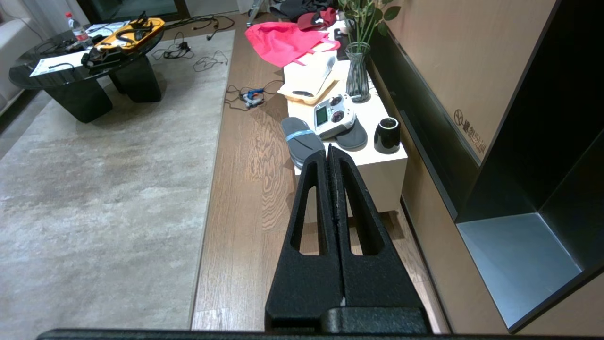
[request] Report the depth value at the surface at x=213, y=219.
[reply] 140.3 cm
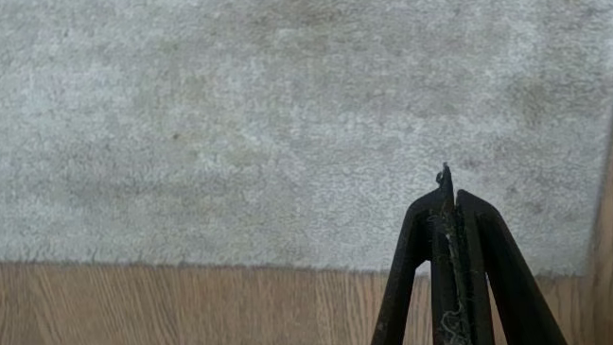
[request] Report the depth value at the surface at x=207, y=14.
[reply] 47.0 cm
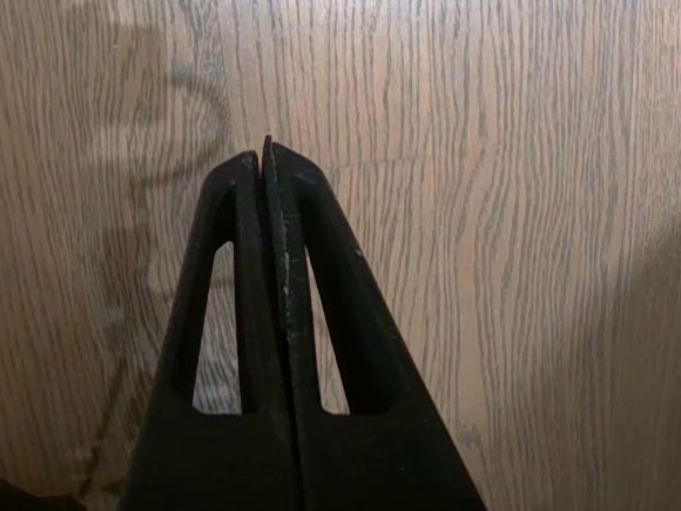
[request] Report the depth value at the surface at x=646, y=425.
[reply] 62.5 cm
